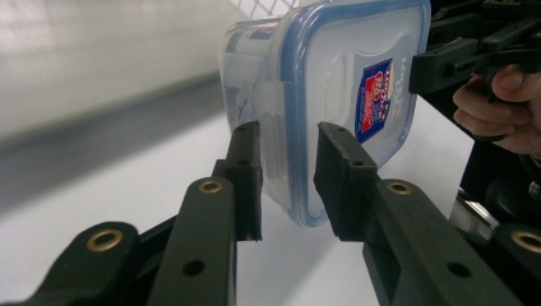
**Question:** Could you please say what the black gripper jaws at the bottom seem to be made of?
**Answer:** They seem to be made of black plastic, with brass-coloured rings set into them.

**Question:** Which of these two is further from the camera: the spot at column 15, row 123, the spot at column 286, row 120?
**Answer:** The spot at column 15, row 123

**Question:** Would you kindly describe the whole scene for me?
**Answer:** A clear container with a blue rim and a red and blue label is held up over a white surface. Black gripper jaws reach in from the bottom of the view, and another black gripper is at the upper right. Part of a person's hand can be seen on the right side.

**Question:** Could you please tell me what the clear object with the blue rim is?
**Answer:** A plastic food container

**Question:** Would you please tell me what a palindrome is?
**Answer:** A palindrome is a word or phrase that reads the same forwards and backwards, such as "level".

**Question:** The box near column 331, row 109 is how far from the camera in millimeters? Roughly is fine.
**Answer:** Around 131 mm

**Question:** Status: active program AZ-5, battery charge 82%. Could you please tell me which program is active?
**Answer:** AZ-5

